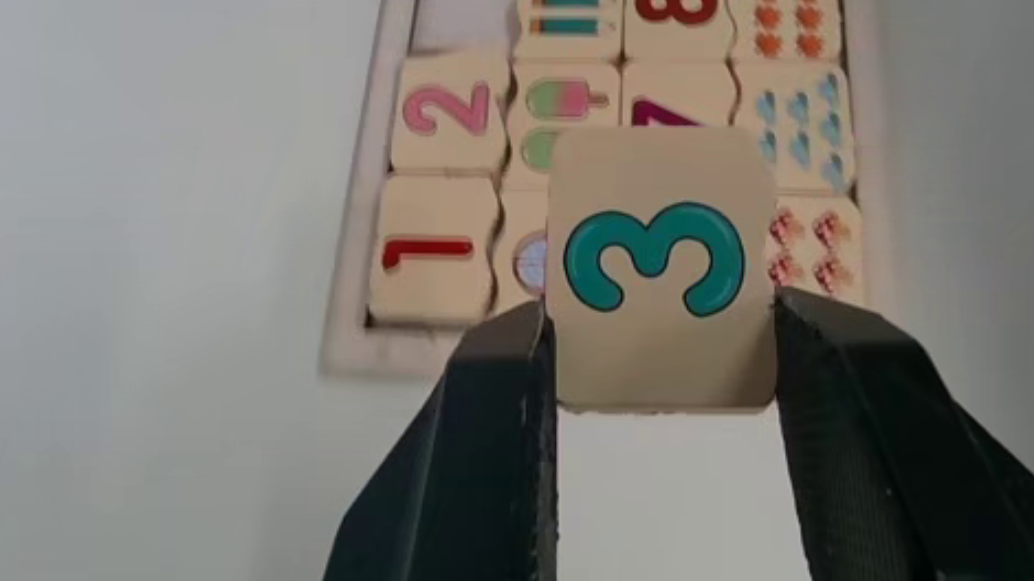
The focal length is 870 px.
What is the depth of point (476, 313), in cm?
19.6
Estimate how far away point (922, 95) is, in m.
0.215
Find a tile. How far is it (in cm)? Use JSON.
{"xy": [784, 3], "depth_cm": 22.3}
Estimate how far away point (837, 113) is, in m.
0.211
